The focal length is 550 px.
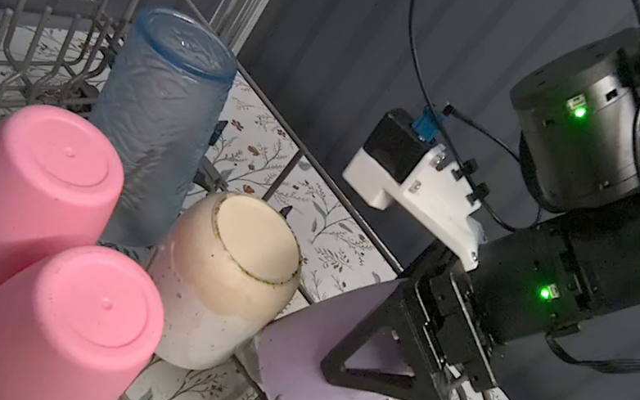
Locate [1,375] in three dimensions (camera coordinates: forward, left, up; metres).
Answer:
(0.255, 0.139, -0.074)

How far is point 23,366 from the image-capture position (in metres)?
0.248

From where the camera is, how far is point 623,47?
0.249 meters

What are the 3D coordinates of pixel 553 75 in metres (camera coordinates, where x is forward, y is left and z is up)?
(0.262, -0.114, 0.055)

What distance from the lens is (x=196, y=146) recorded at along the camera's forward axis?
39.8cm

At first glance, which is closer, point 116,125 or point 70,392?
point 70,392

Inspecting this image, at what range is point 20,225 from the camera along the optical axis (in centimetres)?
29.1

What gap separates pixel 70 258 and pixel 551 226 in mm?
240

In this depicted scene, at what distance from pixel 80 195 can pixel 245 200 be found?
113 mm

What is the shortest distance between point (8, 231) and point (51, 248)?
20 mm

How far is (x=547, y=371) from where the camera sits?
0.691m

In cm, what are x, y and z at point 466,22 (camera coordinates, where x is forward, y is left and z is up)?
(68.6, -18.4, 20.0)

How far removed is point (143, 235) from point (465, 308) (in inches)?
9.87

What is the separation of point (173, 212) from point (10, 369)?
0.187 metres

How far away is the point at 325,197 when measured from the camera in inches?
28.76

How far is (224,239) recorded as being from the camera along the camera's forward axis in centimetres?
34.8

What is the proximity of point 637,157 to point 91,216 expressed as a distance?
272mm

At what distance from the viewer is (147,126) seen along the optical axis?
0.372m

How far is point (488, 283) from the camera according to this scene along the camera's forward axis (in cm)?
29.3
